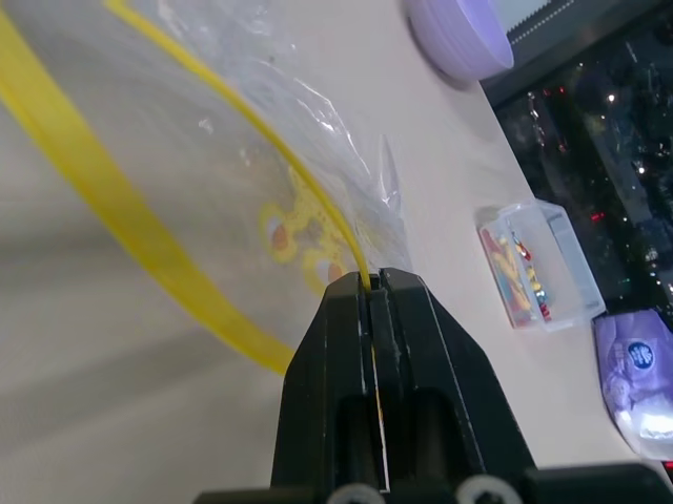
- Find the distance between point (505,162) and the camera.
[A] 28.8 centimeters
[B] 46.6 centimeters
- B
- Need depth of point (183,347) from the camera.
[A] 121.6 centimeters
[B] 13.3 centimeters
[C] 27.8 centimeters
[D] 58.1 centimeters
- B
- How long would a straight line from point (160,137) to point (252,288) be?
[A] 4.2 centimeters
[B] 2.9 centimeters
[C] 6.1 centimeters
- C
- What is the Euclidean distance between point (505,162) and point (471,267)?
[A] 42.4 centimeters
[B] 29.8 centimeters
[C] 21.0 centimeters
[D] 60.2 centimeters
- C
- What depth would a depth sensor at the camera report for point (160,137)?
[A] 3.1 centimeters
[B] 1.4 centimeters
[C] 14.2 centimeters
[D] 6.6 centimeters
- C
